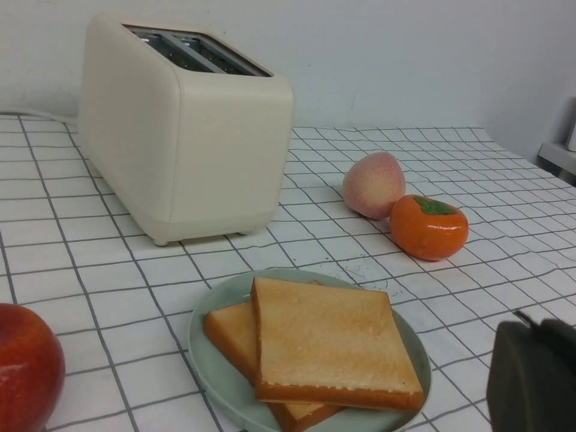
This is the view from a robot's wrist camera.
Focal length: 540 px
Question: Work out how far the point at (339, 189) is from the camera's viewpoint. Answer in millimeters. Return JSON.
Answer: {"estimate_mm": 727}

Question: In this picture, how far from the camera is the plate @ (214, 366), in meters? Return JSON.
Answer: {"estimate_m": 0.382}

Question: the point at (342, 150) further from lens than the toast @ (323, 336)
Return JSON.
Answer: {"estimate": true}

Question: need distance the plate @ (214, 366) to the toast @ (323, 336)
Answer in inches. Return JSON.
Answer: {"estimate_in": 3.1}

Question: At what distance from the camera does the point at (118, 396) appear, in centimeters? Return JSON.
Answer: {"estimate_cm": 34.7}

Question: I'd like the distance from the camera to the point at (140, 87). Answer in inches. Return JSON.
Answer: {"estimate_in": 18.3}

